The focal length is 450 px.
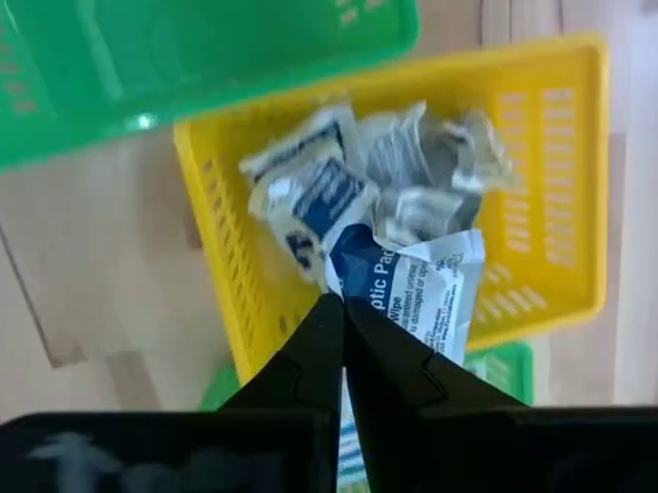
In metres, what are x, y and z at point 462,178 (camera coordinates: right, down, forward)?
(0.055, -0.028, 0.186)

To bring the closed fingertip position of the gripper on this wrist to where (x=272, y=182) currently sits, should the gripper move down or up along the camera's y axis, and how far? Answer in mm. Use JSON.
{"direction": "up", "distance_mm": 43}

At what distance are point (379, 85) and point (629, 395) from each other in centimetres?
27.2

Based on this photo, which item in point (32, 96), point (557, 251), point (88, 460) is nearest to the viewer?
point (88, 460)

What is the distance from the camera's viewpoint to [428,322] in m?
0.144

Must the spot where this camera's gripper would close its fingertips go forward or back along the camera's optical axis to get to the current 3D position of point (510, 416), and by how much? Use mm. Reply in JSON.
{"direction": "back", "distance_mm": 67}

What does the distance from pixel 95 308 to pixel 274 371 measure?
172mm

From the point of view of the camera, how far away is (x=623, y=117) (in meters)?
0.235

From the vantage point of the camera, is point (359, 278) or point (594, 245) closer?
point (359, 278)

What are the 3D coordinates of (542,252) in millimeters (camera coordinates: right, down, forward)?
(99, 3, 212)

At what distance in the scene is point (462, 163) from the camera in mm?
188

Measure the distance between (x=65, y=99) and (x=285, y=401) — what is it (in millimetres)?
175

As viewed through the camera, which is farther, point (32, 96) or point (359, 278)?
point (32, 96)

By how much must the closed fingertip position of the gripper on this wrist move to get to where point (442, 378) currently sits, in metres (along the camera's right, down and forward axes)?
(0.012, 0.002, -0.040)

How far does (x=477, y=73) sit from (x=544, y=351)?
0.564 ft

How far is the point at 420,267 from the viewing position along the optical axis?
0.458 ft

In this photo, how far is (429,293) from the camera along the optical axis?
142 mm

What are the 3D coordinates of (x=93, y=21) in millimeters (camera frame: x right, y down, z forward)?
(-94, -90, 171)

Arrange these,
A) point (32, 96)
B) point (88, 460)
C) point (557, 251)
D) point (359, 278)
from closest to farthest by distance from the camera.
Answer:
point (88, 460) → point (359, 278) → point (32, 96) → point (557, 251)

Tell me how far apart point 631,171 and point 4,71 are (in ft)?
0.971

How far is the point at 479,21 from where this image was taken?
0.205 m

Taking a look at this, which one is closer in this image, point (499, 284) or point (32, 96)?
point (32, 96)

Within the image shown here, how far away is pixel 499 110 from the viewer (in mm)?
208

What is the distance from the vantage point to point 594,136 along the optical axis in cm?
17.2

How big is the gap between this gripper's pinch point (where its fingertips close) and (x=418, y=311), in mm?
40

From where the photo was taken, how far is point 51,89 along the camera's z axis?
175 millimetres

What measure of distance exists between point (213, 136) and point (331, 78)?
5.0 cm
